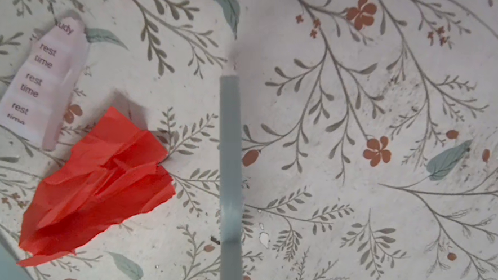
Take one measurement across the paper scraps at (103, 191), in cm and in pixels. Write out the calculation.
True span ≈ 9.9 cm
Edge pixels: (32, 266), (156, 137)
Span in pixels = √((156 − 32)² + (266 − 137)²) = 179 px
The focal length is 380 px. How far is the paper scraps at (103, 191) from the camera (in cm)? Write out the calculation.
Depth = focal length × true span / span in pixels = 380 × 9.9 / 179 = 21.0 cm
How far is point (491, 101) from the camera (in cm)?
23.4
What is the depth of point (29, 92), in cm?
19.2
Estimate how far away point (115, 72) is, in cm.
19.5
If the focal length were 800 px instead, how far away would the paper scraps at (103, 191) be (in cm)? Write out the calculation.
Depth = focal length × true span / span in pixels = 800 × 9.9 / 179 = 44.2 cm
